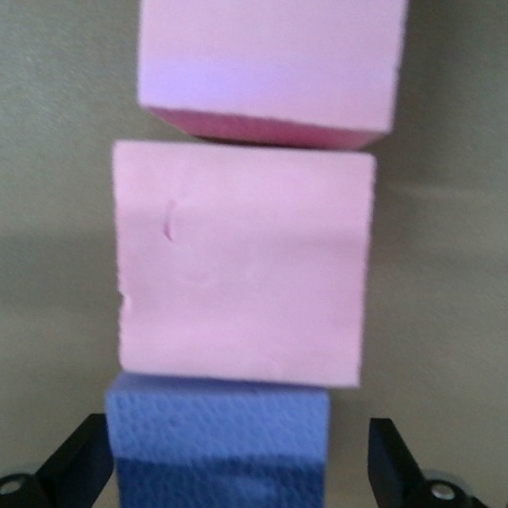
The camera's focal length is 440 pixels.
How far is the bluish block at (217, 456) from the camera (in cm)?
11.6
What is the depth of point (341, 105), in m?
0.097
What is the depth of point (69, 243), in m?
0.166
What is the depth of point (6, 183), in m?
0.162
